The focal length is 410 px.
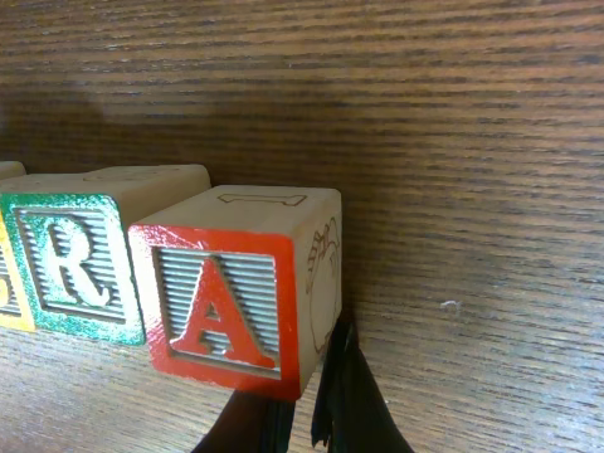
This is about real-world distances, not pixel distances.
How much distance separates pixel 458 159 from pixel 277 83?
0.039 meters

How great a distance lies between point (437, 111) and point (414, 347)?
2.02 inches

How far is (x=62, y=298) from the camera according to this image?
0.254ft

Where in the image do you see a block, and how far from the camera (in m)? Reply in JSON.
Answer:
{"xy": [214, 302], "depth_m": 0.066}

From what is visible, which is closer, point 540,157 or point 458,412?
point 540,157

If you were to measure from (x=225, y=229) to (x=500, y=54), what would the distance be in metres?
0.055

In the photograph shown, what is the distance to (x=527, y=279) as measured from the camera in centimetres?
8.1

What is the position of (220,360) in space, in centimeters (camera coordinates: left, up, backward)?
(1.4, -2.3, -7.0)

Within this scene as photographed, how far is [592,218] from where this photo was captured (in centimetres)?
7.5

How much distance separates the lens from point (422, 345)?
3.63 inches

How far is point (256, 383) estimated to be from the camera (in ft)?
0.229

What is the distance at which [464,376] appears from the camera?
91 millimetres

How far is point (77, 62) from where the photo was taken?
0.098 meters

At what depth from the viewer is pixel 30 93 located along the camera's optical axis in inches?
4.14

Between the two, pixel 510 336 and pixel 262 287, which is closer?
pixel 262 287

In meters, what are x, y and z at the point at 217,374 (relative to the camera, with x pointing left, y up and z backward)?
(0.015, -0.026, -0.071)

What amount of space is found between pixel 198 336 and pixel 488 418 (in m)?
0.068
